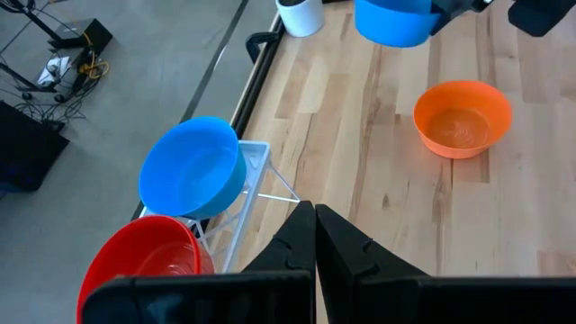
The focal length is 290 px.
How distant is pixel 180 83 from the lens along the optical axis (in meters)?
2.268

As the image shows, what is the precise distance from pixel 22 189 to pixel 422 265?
105.03 inches

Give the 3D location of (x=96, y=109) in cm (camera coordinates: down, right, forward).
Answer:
(-47.4, -165.5, 246.7)

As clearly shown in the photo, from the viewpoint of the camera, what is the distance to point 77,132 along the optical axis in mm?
2387

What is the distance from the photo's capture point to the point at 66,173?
7.066ft

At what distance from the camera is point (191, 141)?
350mm

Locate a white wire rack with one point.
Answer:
(261, 180)

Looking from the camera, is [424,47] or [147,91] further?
[147,91]

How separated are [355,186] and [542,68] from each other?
333mm

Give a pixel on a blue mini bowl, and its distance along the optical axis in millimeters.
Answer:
[394, 21], 336 millimeters

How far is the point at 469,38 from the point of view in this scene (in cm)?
50.6

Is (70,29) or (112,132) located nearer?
(112,132)

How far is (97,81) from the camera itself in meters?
2.705

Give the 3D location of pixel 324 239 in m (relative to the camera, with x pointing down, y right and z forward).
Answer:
(0.022, 0.010, 0.085)

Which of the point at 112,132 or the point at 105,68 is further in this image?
the point at 105,68

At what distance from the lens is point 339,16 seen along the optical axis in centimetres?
64.6

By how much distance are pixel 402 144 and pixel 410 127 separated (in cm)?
3.4

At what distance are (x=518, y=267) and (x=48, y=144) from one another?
2815mm

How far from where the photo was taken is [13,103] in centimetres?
270.3
